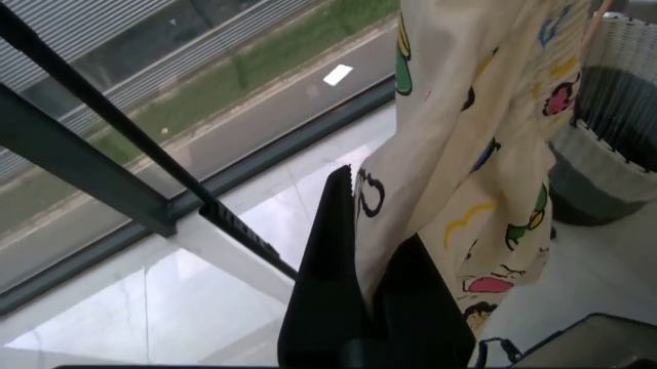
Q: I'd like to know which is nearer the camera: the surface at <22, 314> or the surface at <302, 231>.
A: surface at <302, 231>
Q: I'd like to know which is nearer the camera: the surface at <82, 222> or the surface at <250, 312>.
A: surface at <250, 312>
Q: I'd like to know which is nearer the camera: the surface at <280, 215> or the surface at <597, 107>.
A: surface at <597, 107>
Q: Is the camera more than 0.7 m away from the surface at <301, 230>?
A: Yes.
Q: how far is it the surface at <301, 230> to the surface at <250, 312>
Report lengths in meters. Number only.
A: 0.36
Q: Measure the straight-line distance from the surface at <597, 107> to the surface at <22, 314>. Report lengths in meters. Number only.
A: 2.56
